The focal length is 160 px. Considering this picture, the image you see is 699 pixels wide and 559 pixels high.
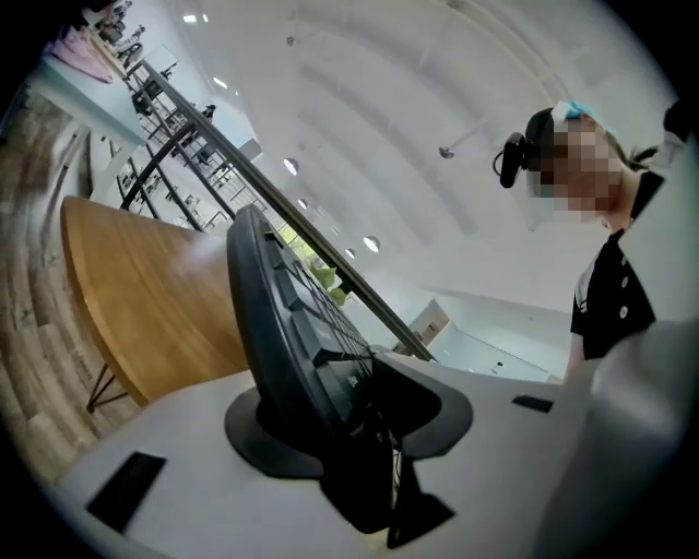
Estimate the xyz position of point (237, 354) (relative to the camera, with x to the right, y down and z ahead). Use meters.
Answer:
(-0.168, 0.119, 0.209)

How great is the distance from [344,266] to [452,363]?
4111 mm

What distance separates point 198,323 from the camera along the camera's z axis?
0.183 metres

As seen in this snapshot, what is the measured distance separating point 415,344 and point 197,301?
3.009ft

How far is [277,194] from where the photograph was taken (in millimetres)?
668

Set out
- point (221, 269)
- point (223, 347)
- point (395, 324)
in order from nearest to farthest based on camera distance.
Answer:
point (223, 347)
point (221, 269)
point (395, 324)

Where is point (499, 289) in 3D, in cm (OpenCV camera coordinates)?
(205.0, 18.8, 178.1)

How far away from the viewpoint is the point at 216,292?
0.277m

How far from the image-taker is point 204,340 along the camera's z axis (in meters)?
0.174

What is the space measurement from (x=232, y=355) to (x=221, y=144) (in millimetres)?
1039

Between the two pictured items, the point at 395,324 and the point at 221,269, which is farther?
the point at 395,324

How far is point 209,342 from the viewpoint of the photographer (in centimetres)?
17.8

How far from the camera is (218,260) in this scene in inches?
14.77

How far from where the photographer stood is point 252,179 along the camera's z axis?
25.55 inches

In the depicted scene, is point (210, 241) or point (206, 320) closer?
point (206, 320)

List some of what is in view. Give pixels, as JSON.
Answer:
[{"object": "keyboard", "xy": [282, 318]}]

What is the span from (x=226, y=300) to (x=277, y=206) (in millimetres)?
535

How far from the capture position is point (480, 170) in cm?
194.6
